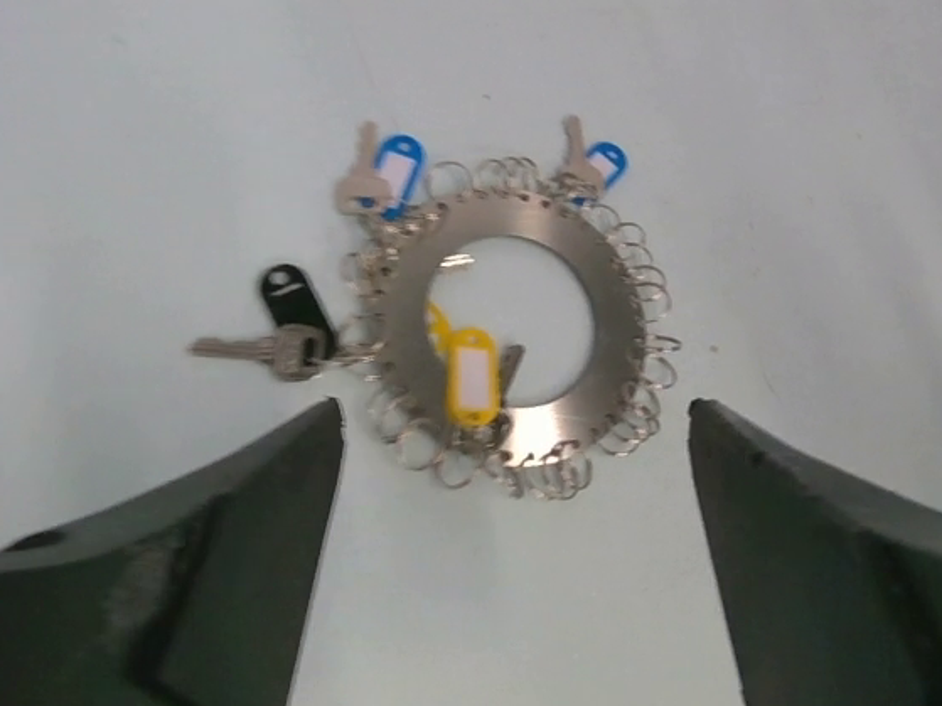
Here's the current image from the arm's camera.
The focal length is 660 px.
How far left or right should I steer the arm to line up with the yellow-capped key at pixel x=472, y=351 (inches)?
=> left 0.8
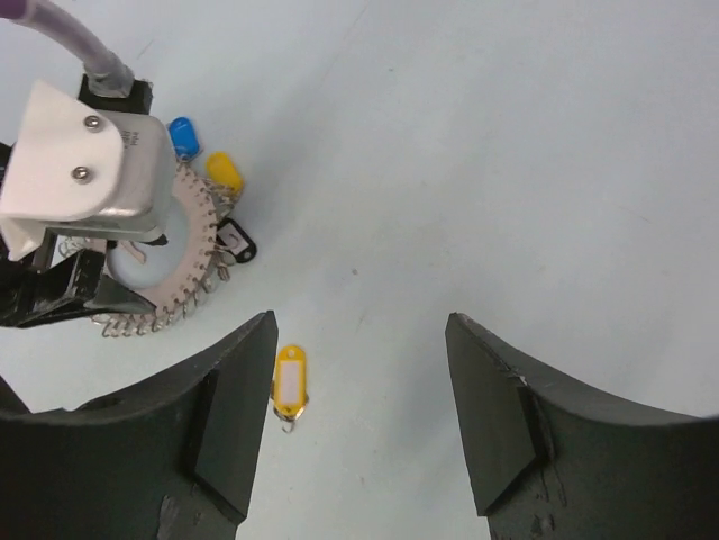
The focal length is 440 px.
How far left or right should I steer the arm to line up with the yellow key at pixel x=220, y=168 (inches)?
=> left 4.9
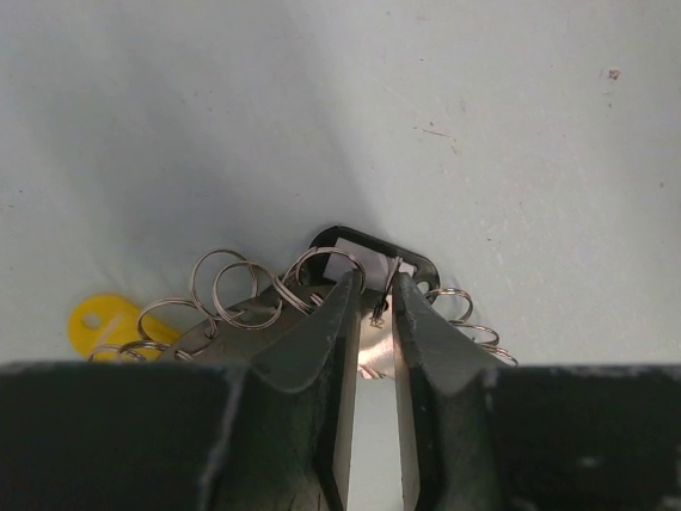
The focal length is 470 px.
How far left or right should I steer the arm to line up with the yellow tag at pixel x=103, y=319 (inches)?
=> left 3.4
